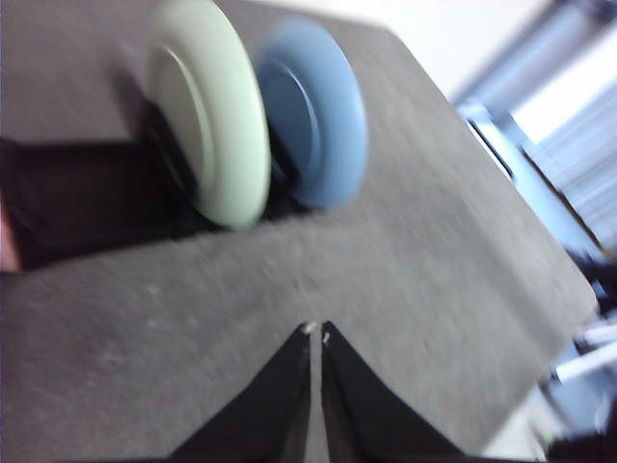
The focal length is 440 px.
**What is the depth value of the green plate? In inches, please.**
12 inches.

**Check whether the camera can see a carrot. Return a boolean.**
False

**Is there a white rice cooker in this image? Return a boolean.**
False

